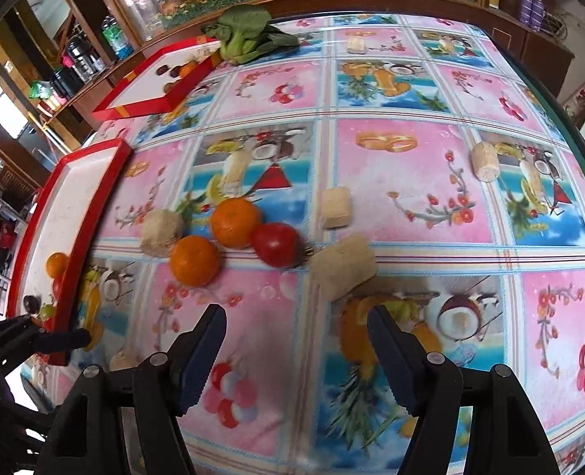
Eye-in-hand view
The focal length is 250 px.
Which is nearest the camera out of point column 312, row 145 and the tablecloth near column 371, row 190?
The tablecloth near column 371, row 190 is the nearer one.
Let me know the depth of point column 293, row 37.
0.301 metres from the camera.
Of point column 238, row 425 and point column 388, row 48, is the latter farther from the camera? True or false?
true
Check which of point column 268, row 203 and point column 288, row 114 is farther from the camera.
That's point column 288, row 114.
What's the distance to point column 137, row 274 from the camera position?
The depth is 0.196 metres.
